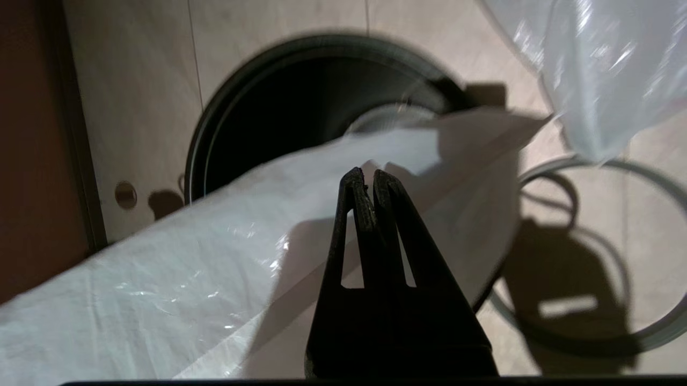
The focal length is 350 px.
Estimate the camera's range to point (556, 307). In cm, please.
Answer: 44.2 centimetres.
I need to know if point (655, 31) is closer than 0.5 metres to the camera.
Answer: Yes.
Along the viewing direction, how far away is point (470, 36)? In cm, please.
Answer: 43.1 centimetres.
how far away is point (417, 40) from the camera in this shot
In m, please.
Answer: 0.448 metres.
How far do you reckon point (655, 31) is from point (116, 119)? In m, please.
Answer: 0.935 metres.
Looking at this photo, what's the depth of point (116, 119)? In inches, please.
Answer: 30.9 inches.
